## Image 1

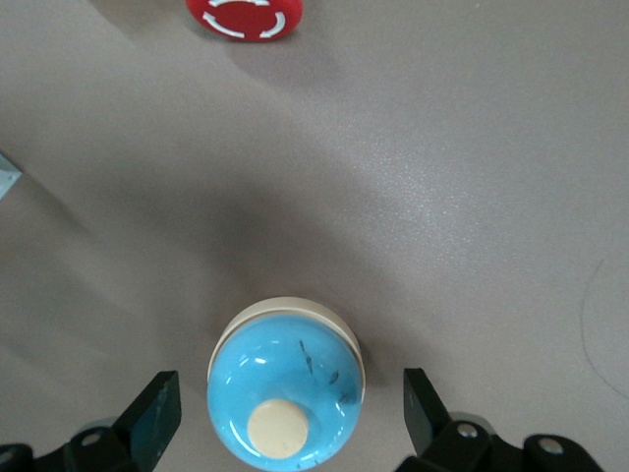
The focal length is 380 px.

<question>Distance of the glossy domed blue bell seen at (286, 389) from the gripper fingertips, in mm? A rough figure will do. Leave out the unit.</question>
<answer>40</answer>
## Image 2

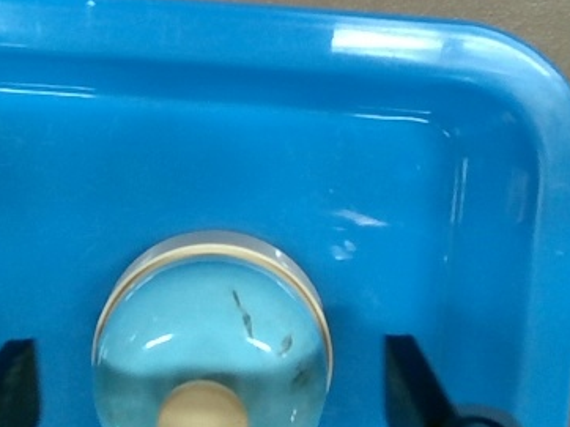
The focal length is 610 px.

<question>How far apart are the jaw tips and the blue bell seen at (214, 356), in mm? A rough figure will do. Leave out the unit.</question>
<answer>29</answer>
